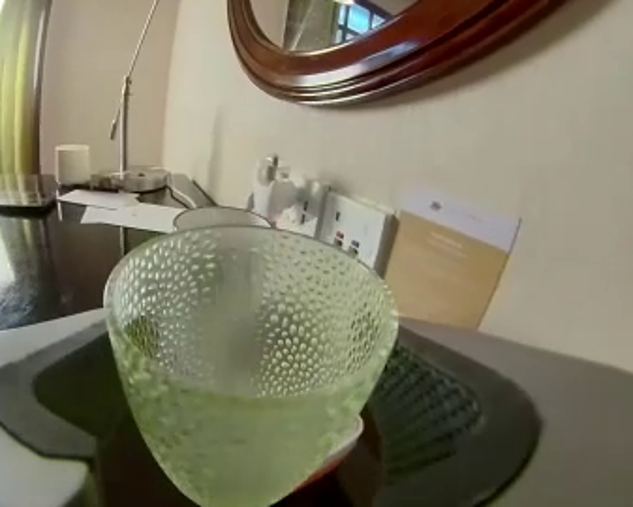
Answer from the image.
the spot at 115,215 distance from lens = 17 in
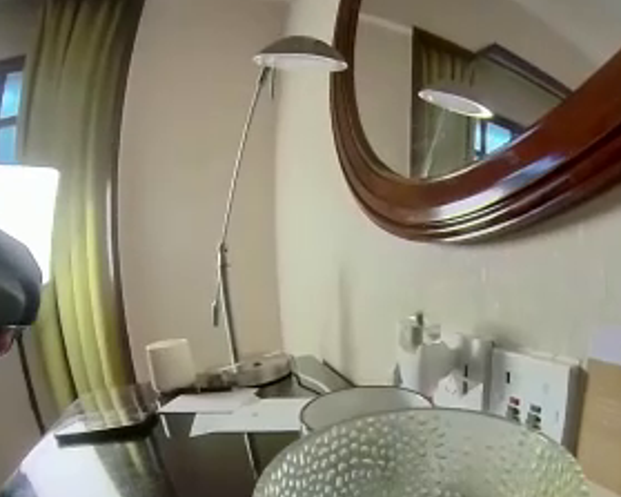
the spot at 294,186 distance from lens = 44 in
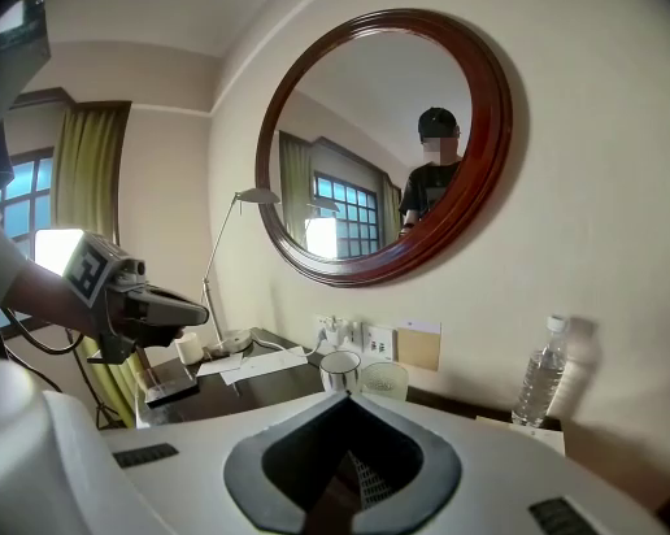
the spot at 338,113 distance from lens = 18 in
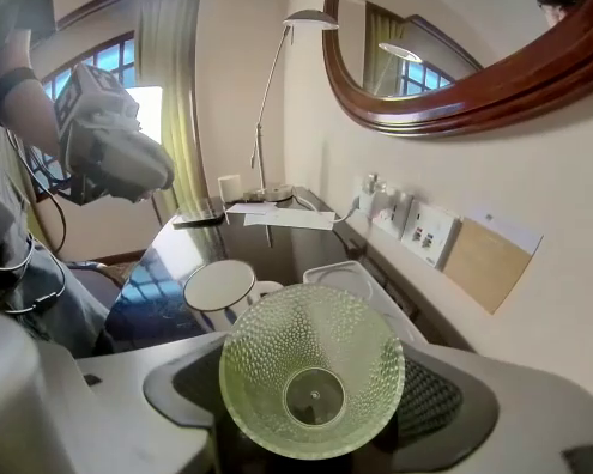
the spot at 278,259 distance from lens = 14 in
